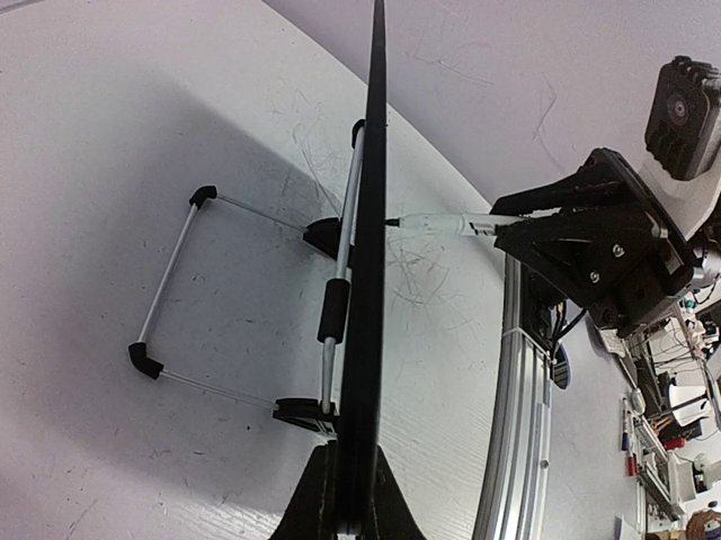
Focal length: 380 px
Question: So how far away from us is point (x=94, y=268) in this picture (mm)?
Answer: 214

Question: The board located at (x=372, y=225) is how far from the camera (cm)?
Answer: 7.6

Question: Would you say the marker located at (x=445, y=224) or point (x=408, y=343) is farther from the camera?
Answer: point (x=408, y=343)

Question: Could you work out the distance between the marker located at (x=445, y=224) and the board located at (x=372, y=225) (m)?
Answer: 0.099

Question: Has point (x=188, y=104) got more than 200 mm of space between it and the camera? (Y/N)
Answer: Y

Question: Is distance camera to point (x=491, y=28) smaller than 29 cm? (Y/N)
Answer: N

